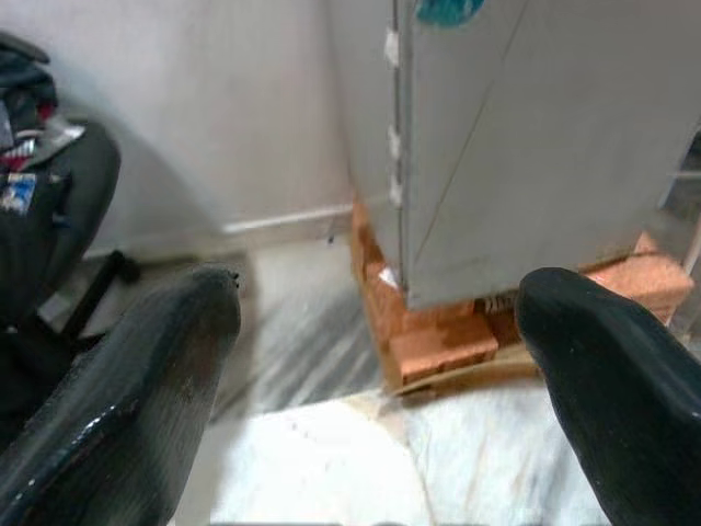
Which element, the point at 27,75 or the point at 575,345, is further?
the point at 27,75

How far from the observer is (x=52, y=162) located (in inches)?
27.64

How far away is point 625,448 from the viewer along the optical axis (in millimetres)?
68

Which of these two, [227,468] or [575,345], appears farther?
[227,468]

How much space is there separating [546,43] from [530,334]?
50.2 cm

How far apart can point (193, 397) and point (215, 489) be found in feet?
2.795

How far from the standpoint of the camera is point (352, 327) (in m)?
1.009

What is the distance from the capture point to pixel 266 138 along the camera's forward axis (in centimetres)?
100.5

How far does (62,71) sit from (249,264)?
22.16 inches

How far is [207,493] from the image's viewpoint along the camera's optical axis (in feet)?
2.618

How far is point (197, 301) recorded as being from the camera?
0.253 feet

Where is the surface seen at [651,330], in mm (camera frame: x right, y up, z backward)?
(45, -10, -67)

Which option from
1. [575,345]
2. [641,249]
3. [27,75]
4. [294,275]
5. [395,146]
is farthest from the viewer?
[294,275]

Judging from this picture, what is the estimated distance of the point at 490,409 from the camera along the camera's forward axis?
2.818ft

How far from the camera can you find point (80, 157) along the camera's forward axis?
74.4cm

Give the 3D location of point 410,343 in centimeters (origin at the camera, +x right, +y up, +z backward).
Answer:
(11.4, -16.2, -89.6)

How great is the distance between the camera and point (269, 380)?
3.061 ft

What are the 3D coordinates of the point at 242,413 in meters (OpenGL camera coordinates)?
(-0.221, -0.302, -0.890)

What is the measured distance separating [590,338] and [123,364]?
0.239 ft

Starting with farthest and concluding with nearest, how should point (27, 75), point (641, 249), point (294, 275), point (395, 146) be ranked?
point (294, 275)
point (641, 249)
point (27, 75)
point (395, 146)

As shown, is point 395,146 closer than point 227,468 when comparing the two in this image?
Yes

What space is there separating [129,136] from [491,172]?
0.751m

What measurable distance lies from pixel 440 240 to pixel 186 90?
2.001ft
